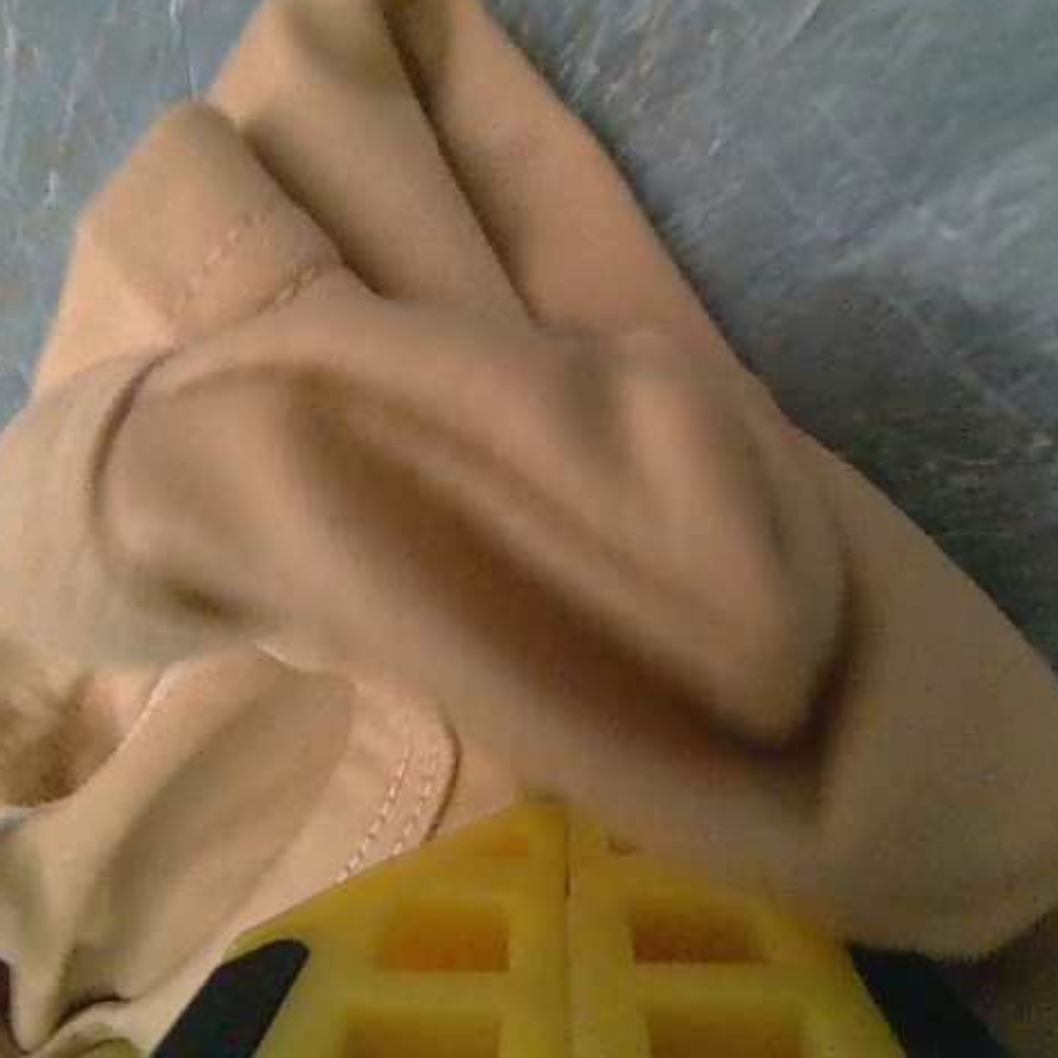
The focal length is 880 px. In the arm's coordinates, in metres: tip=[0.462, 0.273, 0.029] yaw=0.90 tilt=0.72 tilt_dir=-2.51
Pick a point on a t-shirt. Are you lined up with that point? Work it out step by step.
T-shirt: at (474, 495)
Going straight down, the gripper lands at: (625, 804)
Error right in the picture ≈ 0.003 m
Error up in the picture ≈ 0.042 m
Picture right, in the arm's axes = (cos(yaw), sin(yaw)) = (cos(0.90), sin(0.90)) = (0.622, 0.783)
Picture up, in the arm's axes = (-sin(yaw), cos(yaw)) = (-0.783, 0.622)
Move = error right × picture right + error up × picture up = 0.003 × (0.622, 0.783) + 0.042 × (-0.783, 0.622) = (-0.031, 0.028) m
Target = tip + move = (0.462, 0.273) + (-0.031, 0.028) = (0.431, 0.301) m
Distance to move = √((-0.031)² + 0.028²) = 0.042 m
Lined up (within 0.02 m)? 0.042 ≥ 0.02, so no
